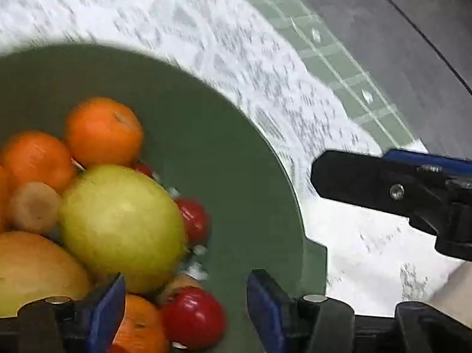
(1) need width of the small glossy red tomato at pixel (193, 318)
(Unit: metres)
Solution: 0.030 metres
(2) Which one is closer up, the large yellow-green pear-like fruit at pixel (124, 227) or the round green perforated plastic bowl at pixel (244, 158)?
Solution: the large yellow-green pear-like fruit
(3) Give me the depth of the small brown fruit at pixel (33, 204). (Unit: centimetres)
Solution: 21.4 centimetres
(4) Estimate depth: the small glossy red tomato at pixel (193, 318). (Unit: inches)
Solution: 8.3 inches
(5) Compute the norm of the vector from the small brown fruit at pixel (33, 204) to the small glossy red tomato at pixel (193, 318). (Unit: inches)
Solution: 3.8 inches
